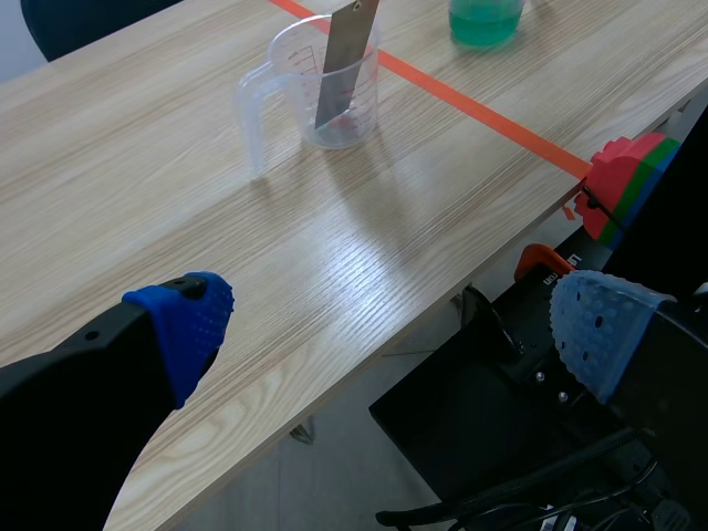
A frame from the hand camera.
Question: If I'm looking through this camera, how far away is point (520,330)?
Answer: 51.9 centimeters.

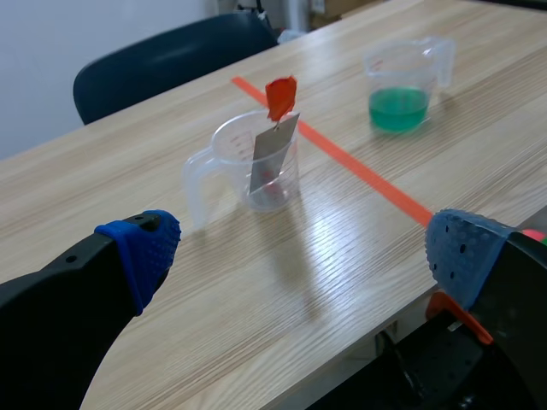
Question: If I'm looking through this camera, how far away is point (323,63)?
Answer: 63.1 centimeters.

